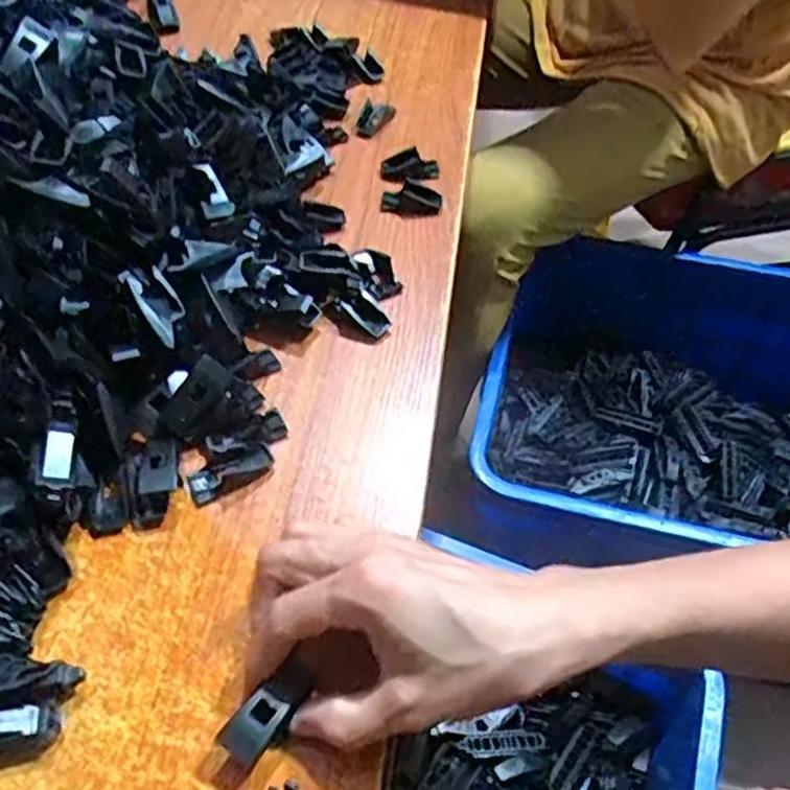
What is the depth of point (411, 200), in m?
0.488
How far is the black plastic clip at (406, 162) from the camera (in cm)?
52.0
